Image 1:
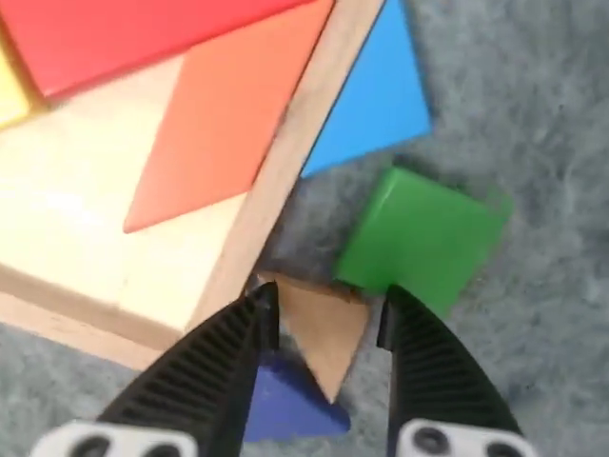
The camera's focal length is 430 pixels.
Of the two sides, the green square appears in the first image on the right.
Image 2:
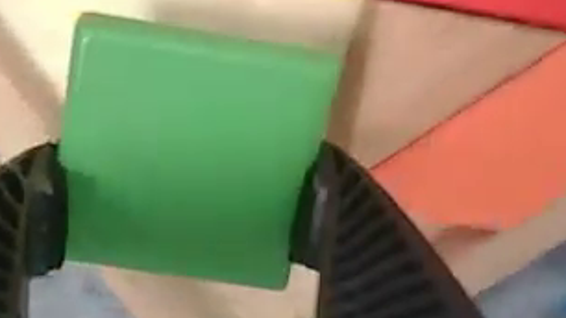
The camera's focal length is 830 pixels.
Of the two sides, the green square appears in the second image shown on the left.
